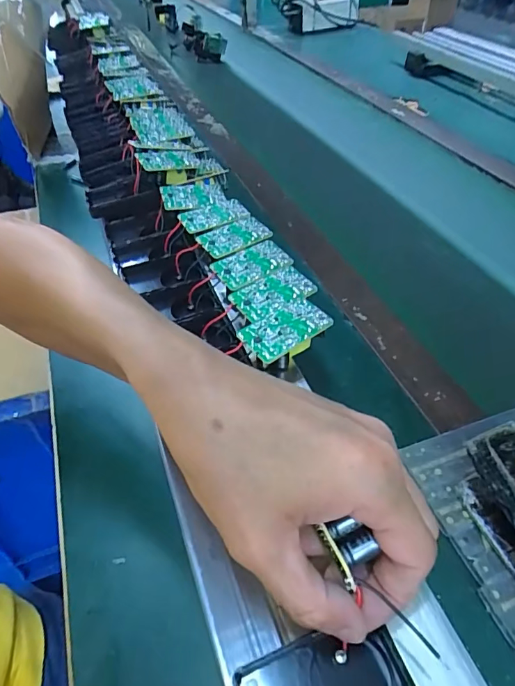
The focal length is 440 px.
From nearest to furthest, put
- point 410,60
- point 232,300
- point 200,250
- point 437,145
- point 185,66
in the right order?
point 232,300, point 200,250, point 437,145, point 410,60, point 185,66

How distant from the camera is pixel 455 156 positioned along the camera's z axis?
2.284ft

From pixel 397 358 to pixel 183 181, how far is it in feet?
0.945

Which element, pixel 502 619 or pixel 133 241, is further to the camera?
pixel 133 241

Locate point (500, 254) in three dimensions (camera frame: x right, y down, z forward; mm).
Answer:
(340, -124, 621)

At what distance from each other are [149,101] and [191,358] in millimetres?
536

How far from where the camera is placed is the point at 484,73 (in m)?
0.869

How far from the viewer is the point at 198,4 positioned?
138.2 centimetres

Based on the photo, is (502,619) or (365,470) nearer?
(365,470)

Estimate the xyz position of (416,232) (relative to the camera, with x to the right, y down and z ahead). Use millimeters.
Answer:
(216, -151, 601)

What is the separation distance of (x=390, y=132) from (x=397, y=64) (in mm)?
316

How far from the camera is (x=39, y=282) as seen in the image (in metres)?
0.259

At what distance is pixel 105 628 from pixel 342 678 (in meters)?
0.154

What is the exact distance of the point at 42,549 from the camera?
2.019 feet

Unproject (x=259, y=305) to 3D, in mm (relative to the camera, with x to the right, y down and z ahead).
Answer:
(1, -29, 342)

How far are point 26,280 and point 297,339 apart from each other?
6.99 inches

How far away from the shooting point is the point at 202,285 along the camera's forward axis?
1.223 feet

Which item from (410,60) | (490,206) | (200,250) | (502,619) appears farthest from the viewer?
(410,60)

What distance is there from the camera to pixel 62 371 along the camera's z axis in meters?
0.415

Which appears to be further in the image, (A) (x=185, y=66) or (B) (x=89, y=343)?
(A) (x=185, y=66)

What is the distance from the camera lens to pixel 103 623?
0.280m

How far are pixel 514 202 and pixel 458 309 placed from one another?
6.82 inches

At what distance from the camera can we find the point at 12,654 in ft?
1.163
